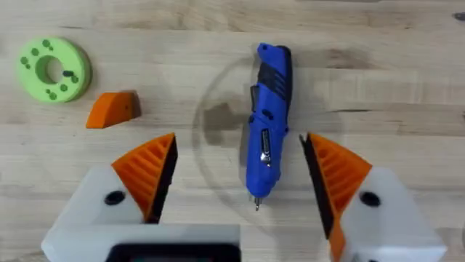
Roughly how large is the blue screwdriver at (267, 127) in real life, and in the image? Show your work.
Real size ≈ 22.4 cm
Edges: (260, 205), (275, 46)
Apparent size = √((275 − 260)² + (205 − 46)²) = 160 px
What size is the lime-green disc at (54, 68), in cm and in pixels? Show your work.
Real size ≈ 8.4 cm
Edges: (54, 38), (54, 102)
Apparent size = 102 − 38 = 64 px
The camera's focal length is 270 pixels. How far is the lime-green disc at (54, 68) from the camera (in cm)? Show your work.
Distance = focal length × real size ÷ apparent size = 270 × 8.4 ÷ 64 = 35.4 cm
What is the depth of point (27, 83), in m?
0.355
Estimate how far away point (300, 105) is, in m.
0.379
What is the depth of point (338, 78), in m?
0.374
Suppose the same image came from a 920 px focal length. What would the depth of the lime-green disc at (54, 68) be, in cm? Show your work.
Distance = focal length × real size ÷ apparent size = 920 × 8.4 ÷ 64 = 120.8 cm
